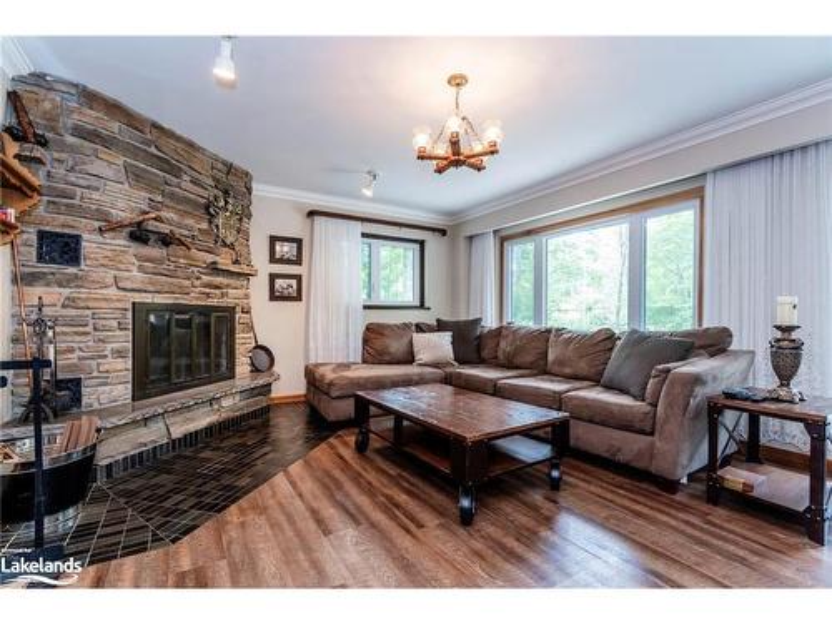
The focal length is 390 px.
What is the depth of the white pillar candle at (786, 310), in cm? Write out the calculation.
Endpoints: (785, 295), (785, 326)
Physical size: about 15.7 cm
Size in the image = 326 - 295 = 31 px
Distance = focal length * physical size / size in the image = 390 * 15.7 / 31 = 197.5 cm
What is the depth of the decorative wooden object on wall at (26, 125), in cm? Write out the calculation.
Endpoints: (8, 90), (44, 149)
Physical size: about 38.0 cm
Size in the image = sqrt((44 - 8)^2 + (149 - 90)^2) = 69 px
Distance = focal length * physical size / size in the image = 390 * 38.0 / 69 = 214.8 cm
